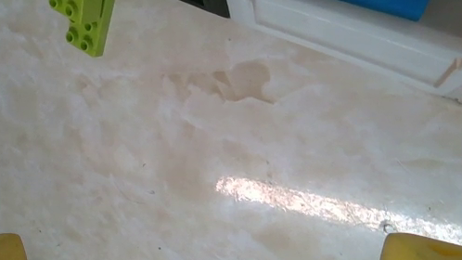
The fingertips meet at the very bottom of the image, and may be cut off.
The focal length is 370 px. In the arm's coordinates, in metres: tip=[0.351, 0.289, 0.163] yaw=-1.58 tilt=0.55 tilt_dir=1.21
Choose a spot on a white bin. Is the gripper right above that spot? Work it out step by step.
White bin: pixel (340, 26)
Going straight down, the gripper lands at: (327, 114)
Offset right in the picture ≈ 0.011 m
Offset up in the picture ≈ 0.053 m
Picture right, in the arm's axes = (cos(yaw), sin(yaw)) = (cos(-1.58), sin(-1.58)) = (-0.009, -1.000)
Picture up, in the arm's axes = (-sin(yaw), cos(yaw)) = (1.000, -0.009)
Move = offset right × picture right + offset up × picture up = 0.011 × (-0.009, -1.000) + 0.053 × (1.000, -0.009) = (0.053, -0.011) m
Target = tip + move = (0.351, 0.289) + (0.053, -0.011) = (0.404, 0.278) m
Distance to move = √(0.053² + (-0.011)²) = 0.054 m
Lined up (within 0.02 m)? 0.054 ≥ 0.02, so no
